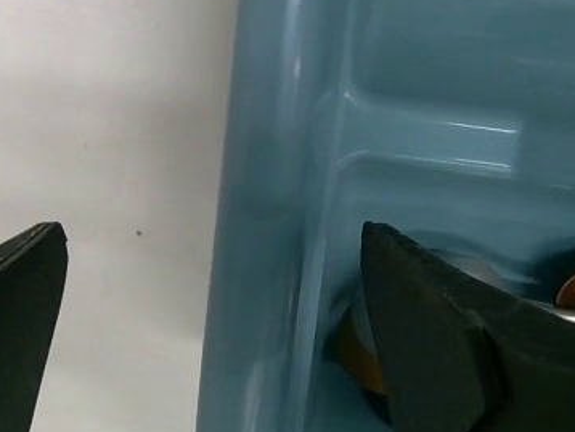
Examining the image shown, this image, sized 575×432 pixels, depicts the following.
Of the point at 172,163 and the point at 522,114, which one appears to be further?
the point at 172,163

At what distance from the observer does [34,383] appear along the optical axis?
5.06 inches

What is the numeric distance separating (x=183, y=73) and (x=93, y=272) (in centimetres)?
9.0

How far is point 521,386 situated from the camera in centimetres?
7.1

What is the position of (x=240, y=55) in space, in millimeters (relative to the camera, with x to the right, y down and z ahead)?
(-12, -39, 149)

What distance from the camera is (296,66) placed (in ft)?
0.497

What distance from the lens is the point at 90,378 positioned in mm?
265

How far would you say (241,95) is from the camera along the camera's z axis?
0.151 m

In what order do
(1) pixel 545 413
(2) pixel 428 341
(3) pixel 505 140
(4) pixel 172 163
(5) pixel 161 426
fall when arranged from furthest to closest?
1. (5) pixel 161 426
2. (4) pixel 172 163
3. (3) pixel 505 140
4. (2) pixel 428 341
5. (1) pixel 545 413

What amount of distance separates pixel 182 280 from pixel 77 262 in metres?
0.044

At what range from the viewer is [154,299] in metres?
0.254

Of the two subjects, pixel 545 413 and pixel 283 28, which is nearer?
pixel 545 413

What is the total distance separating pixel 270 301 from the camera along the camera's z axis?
0.163 m

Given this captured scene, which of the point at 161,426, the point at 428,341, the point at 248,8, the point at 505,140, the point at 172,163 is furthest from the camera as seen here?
the point at 161,426

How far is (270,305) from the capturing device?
0.536ft

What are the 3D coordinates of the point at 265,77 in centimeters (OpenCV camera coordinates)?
(-0.5, -3.3, 15.0)

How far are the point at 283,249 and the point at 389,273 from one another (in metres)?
0.042

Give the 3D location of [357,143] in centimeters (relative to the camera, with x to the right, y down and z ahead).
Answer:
(2.2, -2.3, 19.9)

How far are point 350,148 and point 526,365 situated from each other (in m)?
0.134

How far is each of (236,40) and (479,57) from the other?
0.101 meters

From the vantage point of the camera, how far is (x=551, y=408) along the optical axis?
64 millimetres

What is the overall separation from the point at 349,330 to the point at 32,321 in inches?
4.78

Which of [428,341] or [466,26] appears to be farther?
[466,26]
